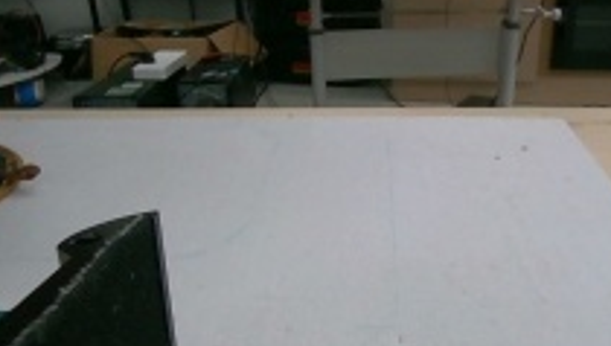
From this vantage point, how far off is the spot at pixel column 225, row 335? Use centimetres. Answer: That's 23.3 centimetres.
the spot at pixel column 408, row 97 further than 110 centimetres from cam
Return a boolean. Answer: true
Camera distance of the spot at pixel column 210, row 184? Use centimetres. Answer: Somewhere near 36.3 centimetres.
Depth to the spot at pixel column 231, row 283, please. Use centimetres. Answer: 26.5 centimetres, roughly.
